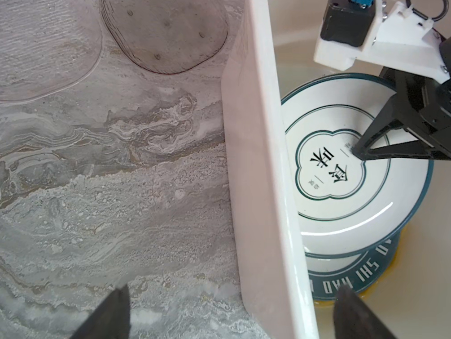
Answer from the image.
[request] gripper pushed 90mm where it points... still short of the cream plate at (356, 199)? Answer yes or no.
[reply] Yes
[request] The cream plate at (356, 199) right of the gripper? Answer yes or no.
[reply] Yes
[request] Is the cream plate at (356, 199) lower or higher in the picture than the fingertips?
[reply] Higher
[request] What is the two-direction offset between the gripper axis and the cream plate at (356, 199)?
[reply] 127mm to the right; 109mm down
